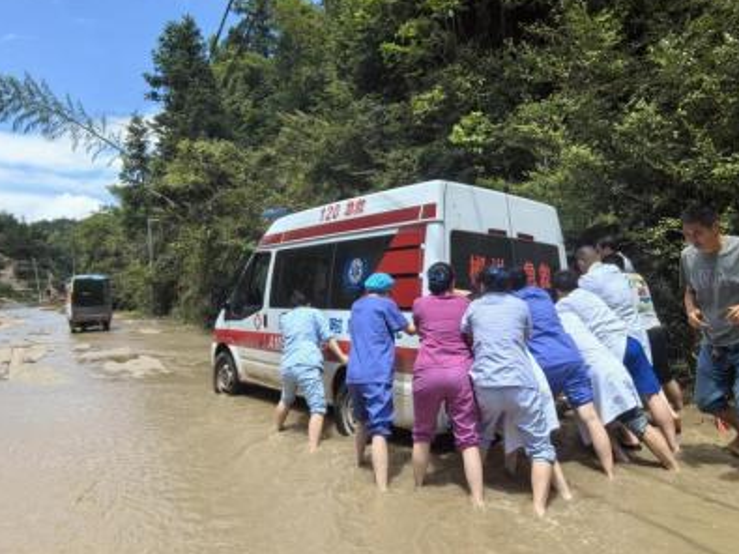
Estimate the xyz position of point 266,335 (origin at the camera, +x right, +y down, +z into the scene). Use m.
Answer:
(-1.19, 0.69, 7.65)

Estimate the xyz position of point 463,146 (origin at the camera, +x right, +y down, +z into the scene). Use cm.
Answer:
(173, -238, 1127)

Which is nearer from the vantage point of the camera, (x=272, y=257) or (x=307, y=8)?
(x=272, y=257)

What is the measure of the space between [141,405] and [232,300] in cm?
200

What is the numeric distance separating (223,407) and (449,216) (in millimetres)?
4590

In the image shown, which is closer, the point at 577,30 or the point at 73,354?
the point at 577,30

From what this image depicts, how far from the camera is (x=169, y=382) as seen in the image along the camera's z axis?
35.9 ft

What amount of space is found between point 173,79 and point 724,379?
3253 cm

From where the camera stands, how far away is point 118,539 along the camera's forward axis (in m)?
4.15

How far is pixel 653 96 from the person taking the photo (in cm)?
759

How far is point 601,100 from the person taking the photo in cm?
819

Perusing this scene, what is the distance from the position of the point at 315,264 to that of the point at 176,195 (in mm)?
19619

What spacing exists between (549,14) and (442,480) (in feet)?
32.4

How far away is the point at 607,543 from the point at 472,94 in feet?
30.9

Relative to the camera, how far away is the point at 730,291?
4.03 m

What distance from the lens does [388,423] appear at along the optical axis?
4851mm

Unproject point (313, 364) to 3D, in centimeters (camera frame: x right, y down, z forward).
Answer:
(-51, 82, 607)

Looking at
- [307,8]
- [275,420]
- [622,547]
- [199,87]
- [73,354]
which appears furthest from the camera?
[199,87]

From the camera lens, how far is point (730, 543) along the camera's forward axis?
3.36m

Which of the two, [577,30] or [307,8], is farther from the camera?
[307,8]

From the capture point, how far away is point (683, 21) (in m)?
8.71

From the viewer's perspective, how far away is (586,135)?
8.07 metres

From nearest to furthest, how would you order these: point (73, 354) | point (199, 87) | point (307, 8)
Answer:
point (73, 354), point (307, 8), point (199, 87)
